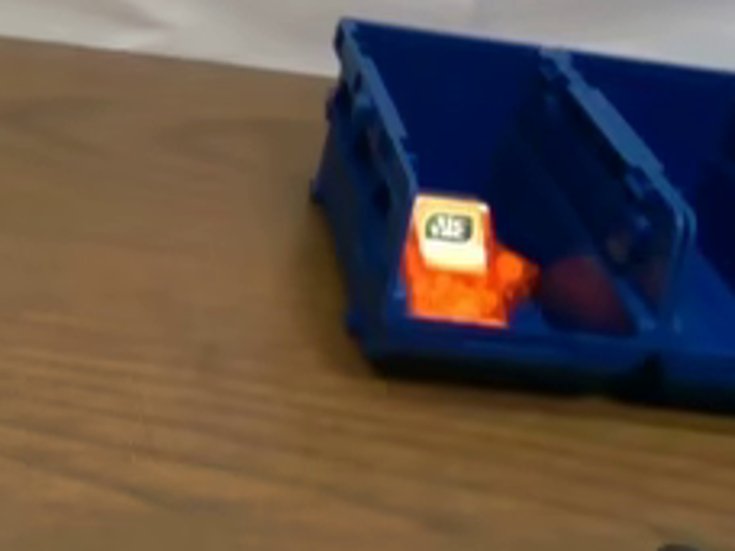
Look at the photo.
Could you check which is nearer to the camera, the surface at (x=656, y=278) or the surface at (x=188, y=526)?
the surface at (x=188, y=526)
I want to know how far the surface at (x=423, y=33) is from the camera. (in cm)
about 48.5 cm
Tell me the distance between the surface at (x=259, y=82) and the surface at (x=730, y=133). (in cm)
about 24.1 cm
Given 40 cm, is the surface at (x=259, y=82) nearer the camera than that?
no
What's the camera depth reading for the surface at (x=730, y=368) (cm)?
about 43.1 cm
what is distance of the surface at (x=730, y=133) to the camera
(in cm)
about 54.1 cm
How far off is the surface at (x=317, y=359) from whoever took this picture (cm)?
about 41.1 cm
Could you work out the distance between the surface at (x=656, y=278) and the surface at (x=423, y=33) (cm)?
about 15.4 cm
